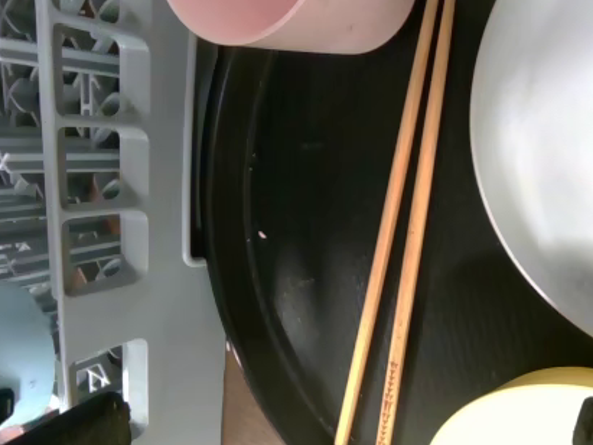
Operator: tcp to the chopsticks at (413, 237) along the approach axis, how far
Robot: 12.9 cm
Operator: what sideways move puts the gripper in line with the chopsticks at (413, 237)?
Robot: Right by 2.9 cm
